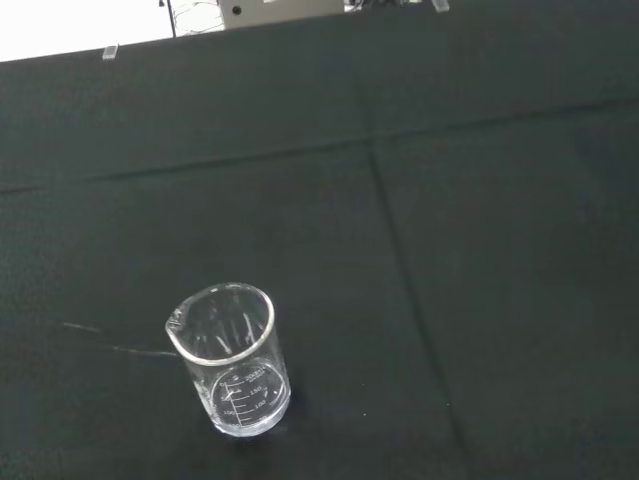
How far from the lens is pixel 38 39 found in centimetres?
258.7

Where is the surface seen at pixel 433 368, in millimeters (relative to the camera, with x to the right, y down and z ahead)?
(85, 97, 466)

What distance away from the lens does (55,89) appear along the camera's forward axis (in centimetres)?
84.5

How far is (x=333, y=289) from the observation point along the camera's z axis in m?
0.53

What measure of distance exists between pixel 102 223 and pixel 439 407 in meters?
0.39

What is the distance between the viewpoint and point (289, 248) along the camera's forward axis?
57.5 centimetres

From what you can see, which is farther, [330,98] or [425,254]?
[330,98]

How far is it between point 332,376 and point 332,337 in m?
0.04

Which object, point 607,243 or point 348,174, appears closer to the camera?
point 607,243

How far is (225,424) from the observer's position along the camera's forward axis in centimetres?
42.9

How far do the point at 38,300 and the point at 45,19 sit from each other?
2.59 meters

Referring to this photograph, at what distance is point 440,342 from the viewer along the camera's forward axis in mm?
481

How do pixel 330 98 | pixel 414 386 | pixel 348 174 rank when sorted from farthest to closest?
1. pixel 330 98
2. pixel 348 174
3. pixel 414 386

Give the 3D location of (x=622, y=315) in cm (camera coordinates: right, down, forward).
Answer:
(23.6, 5.8, 48.3)

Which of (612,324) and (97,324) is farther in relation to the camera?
(97,324)

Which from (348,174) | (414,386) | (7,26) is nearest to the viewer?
(414,386)

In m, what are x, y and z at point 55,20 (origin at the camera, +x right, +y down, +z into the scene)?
(-1.173, -0.972, 2.710)

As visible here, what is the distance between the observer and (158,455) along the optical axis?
43.8cm

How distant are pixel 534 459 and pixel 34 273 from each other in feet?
1.53

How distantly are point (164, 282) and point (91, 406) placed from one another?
0.13 m

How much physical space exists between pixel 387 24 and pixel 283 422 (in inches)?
25.09

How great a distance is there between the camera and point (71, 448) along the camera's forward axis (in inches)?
17.70

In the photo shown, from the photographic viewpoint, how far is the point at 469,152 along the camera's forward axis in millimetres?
652
